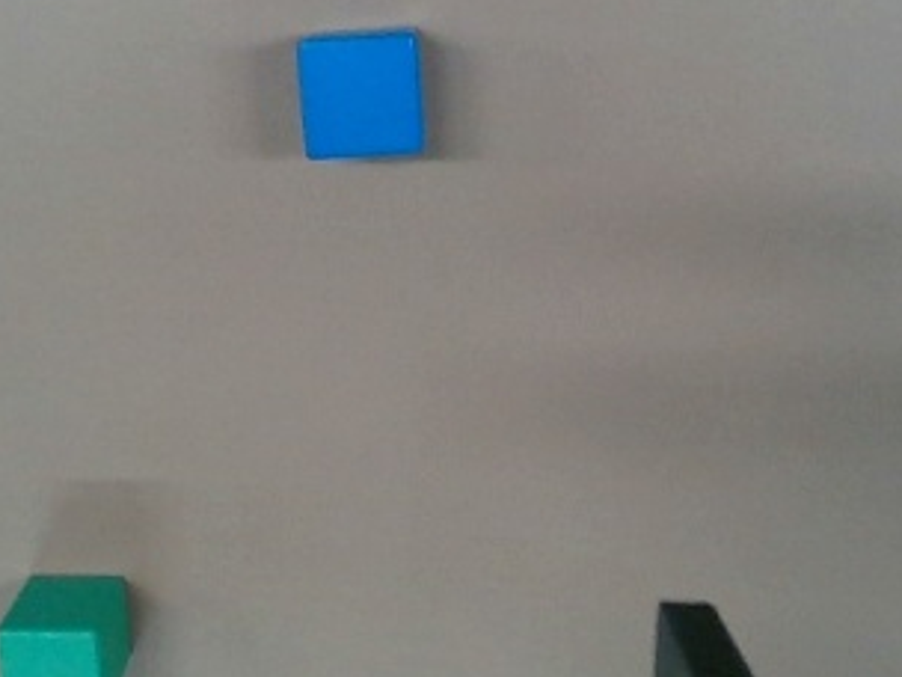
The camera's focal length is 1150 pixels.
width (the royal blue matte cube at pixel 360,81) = 5.1 cm
